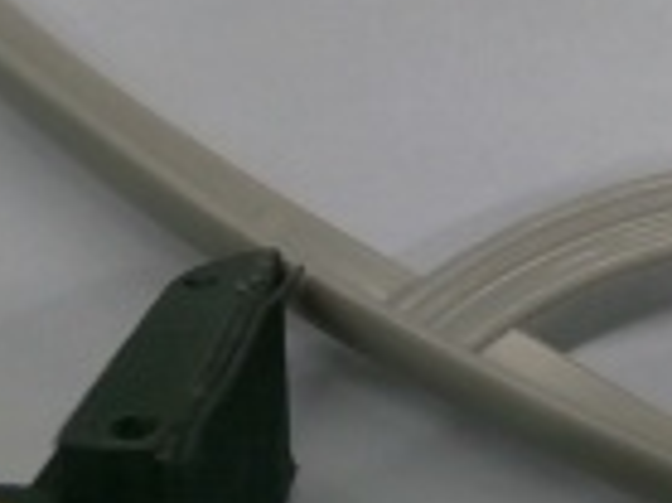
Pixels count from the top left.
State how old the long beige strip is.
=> Can't tell from the photo.
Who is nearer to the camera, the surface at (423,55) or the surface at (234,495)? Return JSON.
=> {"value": "surface at (234,495)"}
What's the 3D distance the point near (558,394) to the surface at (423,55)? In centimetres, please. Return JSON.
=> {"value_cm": 4.9}
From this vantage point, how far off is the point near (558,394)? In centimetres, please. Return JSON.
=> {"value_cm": 10.3}
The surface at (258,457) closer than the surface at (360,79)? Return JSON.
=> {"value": true}
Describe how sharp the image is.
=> Blurry and low in detail.
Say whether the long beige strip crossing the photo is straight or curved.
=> Gently curved.
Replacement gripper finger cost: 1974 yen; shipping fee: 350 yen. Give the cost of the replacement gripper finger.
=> The replacement gripper finger costs 1974 yen.
